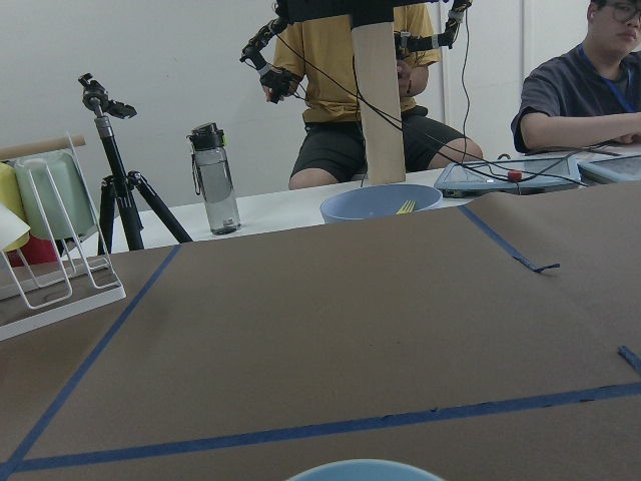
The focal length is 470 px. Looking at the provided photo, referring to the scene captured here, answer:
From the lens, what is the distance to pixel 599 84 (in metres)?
1.351

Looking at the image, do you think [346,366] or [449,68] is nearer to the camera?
[346,366]

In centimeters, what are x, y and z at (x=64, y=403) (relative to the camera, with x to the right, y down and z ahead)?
(-19.1, 11.9, 34.6)

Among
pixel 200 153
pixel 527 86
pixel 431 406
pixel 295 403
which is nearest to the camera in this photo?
pixel 431 406

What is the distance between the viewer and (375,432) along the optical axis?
276 mm

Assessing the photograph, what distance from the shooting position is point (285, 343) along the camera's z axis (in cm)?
38.1

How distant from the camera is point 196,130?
0.953 m

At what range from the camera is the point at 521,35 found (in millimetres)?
2353

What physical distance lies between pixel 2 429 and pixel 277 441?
0.204 meters

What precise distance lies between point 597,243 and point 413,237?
0.193 meters

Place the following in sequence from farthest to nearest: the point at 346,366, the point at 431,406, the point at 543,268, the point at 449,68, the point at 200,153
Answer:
the point at 449,68 → the point at 200,153 → the point at 543,268 → the point at 346,366 → the point at 431,406

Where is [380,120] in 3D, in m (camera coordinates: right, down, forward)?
(0.149, -0.310, 1.180)

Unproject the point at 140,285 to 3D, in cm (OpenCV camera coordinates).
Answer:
(-21.0, 4.9, 54.2)

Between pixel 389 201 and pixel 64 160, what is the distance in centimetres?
51.5

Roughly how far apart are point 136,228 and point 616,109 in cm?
136.2

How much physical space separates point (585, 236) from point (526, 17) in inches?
89.45

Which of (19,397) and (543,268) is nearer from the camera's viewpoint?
(19,397)

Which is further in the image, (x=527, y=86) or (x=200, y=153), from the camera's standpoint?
(x=527, y=86)

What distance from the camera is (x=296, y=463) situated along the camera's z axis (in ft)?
0.861

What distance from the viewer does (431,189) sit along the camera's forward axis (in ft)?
2.559

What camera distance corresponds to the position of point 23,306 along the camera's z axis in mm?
519

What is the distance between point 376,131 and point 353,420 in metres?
0.996

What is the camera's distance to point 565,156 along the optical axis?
1.099m
